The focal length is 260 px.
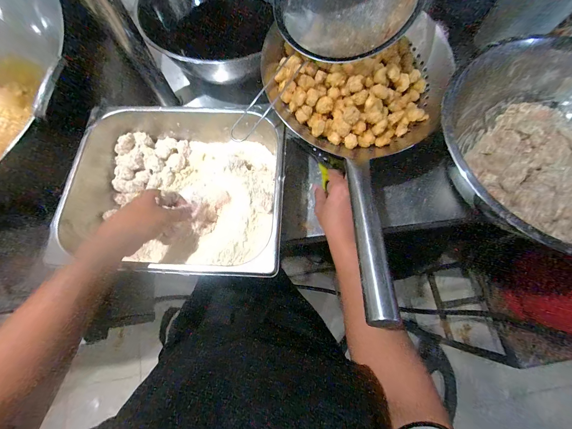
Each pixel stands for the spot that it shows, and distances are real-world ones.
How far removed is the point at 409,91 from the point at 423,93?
0.077ft

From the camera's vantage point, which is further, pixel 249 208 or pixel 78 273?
pixel 249 208

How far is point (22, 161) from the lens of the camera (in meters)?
0.547

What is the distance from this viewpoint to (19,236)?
0.543 m

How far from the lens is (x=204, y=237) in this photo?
0.397 metres

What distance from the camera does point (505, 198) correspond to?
413mm

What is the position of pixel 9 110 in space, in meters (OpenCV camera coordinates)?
(-0.562, -0.211, 0.532)

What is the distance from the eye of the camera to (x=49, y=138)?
22.11 inches

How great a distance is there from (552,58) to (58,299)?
75.0 centimetres

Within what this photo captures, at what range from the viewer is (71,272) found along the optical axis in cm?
26.5

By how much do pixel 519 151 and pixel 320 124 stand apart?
0.333 m

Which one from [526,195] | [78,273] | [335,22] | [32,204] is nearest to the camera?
[78,273]

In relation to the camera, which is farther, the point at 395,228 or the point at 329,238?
the point at 395,228

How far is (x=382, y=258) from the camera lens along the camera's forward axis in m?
0.276

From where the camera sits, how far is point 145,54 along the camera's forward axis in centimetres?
45.2

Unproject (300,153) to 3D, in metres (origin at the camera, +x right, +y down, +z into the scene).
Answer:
(0.028, -0.116, 0.499)

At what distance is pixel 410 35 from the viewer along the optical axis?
1.443 feet

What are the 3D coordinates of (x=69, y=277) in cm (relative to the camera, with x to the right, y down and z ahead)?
(-21.9, 6.4, 26.5)

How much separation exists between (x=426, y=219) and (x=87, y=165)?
1.885 ft

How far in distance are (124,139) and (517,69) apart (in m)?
0.673

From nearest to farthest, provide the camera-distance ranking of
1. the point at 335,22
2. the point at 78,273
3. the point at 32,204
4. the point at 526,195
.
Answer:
the point at 78,273
the point at 526,195
the point at 335,22
the point at 32,204

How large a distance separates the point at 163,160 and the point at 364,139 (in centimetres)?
34.7

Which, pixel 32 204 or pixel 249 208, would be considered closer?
pixel 249 208
